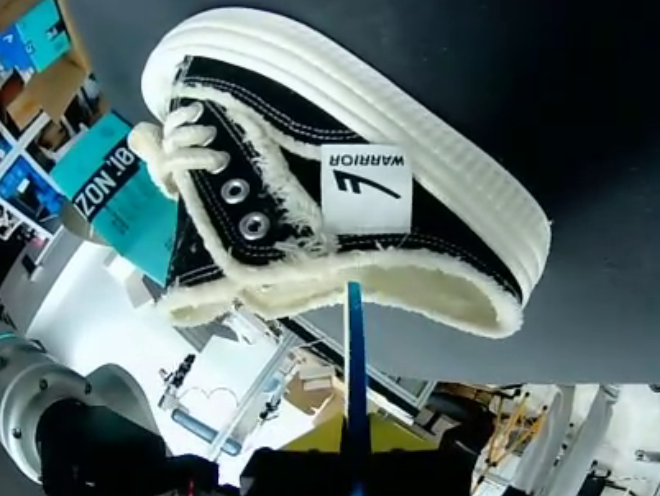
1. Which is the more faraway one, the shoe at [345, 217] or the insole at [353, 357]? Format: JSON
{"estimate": "shoe"}
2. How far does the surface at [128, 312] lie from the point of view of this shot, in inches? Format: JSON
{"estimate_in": 123.4}
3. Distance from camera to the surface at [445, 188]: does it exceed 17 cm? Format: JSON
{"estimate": false}
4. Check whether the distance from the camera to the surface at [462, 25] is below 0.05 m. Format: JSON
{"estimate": false}
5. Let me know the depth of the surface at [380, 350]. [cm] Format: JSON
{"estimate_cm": 56.8}
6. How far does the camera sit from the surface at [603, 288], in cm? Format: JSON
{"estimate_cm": 13.7}
